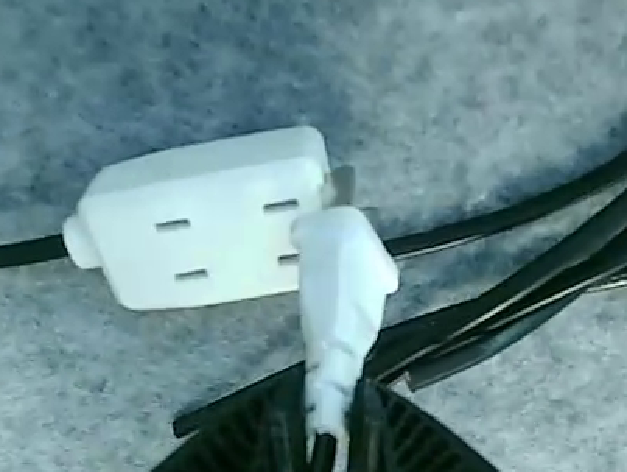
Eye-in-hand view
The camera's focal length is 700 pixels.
At what distance from the camera does pixel (140, 427) appear? Give it in centimetres. Answer in JSON.
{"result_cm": 20.2}
At what distance from the camera does the socket near (204, 218) appear? Give it in centimetres. Answer in JSON.
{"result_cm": 14.5}
At what distance from the camera does the grey carpet near (101, 22) appear? Give it in centimetres. Answer in JSON.
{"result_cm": 14.6}
At what distance from the camera does pixel (39, 326) appear? Give it in centimetres. Answer in JSON.
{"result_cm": 18.6}
